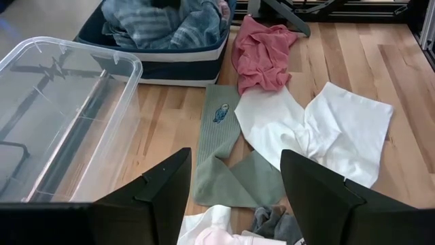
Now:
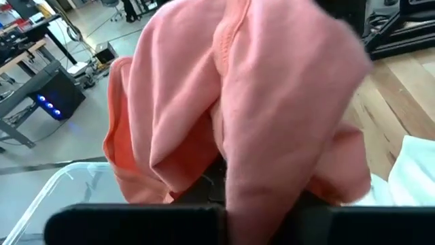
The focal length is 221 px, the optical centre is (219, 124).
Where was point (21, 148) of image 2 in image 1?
out of view
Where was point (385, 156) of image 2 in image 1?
[309, 93]
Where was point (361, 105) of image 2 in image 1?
[307, 56]
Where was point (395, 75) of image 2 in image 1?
[338, 38]
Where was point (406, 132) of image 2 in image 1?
[329, 79]
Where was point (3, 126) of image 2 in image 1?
out of view
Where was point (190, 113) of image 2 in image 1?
out of view
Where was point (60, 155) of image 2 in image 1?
out of view
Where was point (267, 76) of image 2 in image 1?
out of view
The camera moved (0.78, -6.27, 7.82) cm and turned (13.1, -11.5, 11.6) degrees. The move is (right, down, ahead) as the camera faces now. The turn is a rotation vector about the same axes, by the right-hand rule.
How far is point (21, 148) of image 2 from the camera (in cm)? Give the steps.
Match in image 1: out of view, so can't triangulate
Depth ≈ 273.1 cm
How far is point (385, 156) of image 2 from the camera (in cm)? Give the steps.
Match in image 1: (309, 93)
Lens distortion: small
Corrected for the turn = (309, 93) rotated by (-13.1, 11.5, -11.6) degrees = (360, 119)
Parallax in y = 119 − 156 = -37 px
Pixels from centre = 119 − 124 = -5 px
Depth = (focal length × move down − pixels from centre × move ahead) ÷ parallax = (221 × (-6.27) − (-5) × 7.82) ÷ (-37) = (-1385.67 − (-39.1)) ÷ (-37) = -1346.57 ÷ (-37) = 36.4 cm
